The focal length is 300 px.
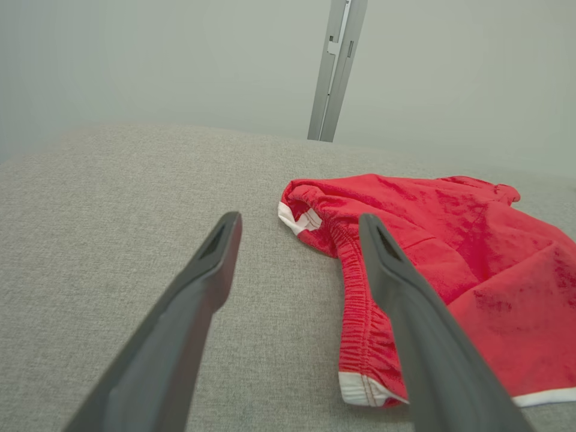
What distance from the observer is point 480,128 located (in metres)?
0.786

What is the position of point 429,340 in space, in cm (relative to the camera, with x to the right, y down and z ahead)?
(3.0, 2.6, 6.2)

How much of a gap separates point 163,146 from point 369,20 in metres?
0.557

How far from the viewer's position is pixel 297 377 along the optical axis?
181mm

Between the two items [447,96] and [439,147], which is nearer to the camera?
[447,96]

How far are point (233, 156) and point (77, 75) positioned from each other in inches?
24.07

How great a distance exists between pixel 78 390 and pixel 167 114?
2.374 ft

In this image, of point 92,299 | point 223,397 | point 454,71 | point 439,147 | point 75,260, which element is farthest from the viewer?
point 439,147

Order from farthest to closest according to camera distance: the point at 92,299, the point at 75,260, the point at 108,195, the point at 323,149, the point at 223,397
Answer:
the point at 323,149
the point at 108,195
the point at 75,260
the point at 92,299
the point at 223,397

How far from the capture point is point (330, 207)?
0.240 m

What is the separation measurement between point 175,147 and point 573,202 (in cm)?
59.1

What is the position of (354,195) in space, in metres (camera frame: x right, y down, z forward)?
(0.063, -0.019, 0.273)

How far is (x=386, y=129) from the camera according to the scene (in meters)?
0.785

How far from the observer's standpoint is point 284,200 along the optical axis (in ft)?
0.902

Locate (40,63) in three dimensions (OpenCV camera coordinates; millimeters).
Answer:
(-600, -369, 673)

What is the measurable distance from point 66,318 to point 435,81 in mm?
842

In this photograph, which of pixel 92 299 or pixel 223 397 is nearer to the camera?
pixel 223 397

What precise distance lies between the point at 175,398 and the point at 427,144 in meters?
0.892

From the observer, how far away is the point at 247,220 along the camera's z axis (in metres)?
0.277

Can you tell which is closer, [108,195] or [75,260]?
[75,260]

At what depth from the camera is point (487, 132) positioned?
792mm

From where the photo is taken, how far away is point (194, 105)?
29.24 inches

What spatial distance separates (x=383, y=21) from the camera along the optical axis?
0.636 m
